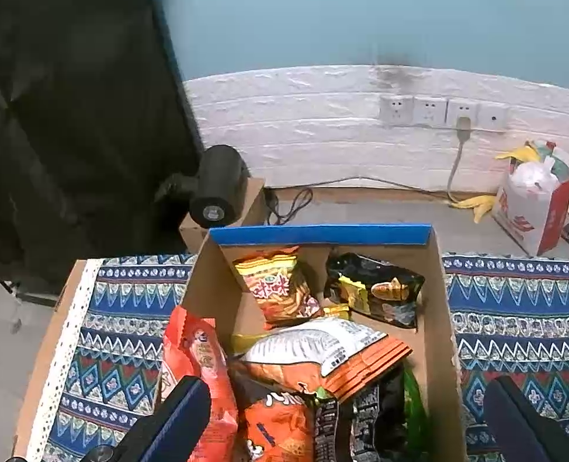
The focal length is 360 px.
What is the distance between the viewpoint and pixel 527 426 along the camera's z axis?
63 mm

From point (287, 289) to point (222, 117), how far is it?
0.73 metres

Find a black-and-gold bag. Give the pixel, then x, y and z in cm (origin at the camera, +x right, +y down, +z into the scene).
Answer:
(377, 288), at (8.4, 5.1, 31.4)

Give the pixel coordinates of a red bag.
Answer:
(218,418)

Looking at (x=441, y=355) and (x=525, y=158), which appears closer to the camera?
(x=441, y=355)

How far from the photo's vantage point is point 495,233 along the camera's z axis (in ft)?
2.92

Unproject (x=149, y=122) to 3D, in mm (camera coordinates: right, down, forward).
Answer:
(-315, -252, 763)

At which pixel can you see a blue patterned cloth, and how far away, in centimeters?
(552,340), 31.3 centimeters

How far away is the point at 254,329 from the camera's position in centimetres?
40.0

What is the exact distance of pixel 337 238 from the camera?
0.34m

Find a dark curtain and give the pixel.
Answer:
(27, 89)

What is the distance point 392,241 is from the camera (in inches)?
13.04

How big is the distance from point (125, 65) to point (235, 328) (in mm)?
585

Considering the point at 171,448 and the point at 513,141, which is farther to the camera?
the point at 513,141

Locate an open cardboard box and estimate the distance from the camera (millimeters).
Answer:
(441, 381), 250 millimeters

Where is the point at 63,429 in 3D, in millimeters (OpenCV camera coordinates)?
(-298, 234, 343)

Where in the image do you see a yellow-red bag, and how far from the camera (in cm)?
(278, 288), 34.4 cm

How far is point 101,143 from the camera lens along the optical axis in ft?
2.03

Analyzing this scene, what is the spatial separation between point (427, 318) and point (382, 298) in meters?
0.06

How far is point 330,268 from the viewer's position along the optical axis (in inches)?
13.45

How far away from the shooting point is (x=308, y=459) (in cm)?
22.0

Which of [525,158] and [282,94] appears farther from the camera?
[282,94]

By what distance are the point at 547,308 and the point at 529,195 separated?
449 mm
